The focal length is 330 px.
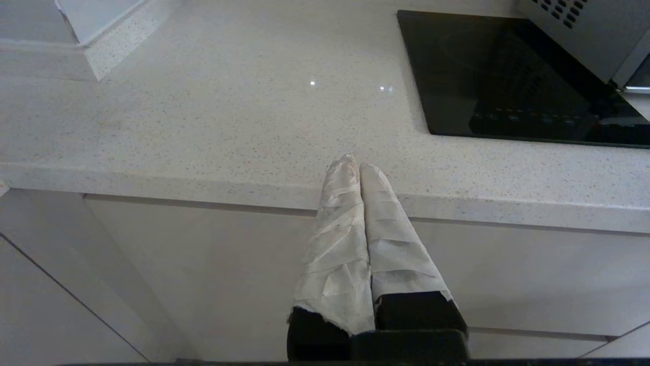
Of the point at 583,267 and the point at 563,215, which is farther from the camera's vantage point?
the point at 583,267

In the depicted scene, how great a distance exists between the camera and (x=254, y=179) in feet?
1.147

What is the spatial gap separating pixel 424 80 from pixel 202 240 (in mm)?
390

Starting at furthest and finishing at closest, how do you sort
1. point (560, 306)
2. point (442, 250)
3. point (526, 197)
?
point (560, 306)
point (442, 250)
point (526, 197)

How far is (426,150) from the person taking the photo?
0.389 metres

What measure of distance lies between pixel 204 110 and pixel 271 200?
164 millimetres

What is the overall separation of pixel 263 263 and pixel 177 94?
261mm

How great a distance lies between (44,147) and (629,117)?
735 millimetres

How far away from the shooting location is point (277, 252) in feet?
1.475

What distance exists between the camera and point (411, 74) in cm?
51.0

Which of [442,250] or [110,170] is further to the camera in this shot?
[442,250]

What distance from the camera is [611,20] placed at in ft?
1.522

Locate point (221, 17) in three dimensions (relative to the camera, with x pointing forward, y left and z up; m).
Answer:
(0.633, 0.198, 0.327)

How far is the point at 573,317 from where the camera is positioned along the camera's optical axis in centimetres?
52.5

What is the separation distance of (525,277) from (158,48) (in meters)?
0.654

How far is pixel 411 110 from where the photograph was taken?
44.5 cm

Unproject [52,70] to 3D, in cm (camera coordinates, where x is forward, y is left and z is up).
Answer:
(45.5, 37.8, 16.0)

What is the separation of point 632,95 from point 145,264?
76.1 cm

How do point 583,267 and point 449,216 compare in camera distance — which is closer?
point 449,216

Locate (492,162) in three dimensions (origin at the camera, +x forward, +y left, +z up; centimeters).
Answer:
(37.9, -19.3, 2.8)

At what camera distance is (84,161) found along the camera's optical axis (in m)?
0.359

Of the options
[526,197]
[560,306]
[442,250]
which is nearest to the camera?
[526,197]

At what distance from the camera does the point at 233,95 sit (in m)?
0.452
